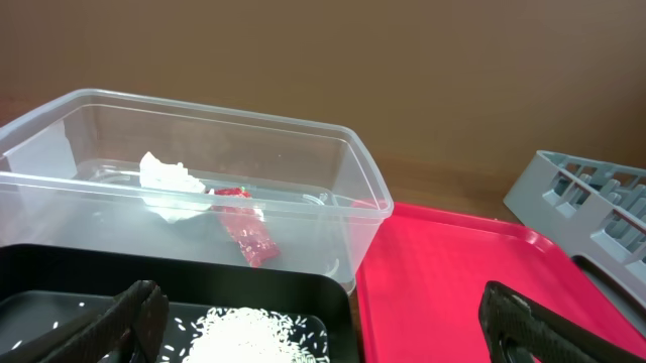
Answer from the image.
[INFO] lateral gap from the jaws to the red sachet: left 6 cm
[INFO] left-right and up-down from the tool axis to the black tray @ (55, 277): left 20 cm; down 10 cm
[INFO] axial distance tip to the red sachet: 14 cm
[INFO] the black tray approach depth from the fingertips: 12 cm
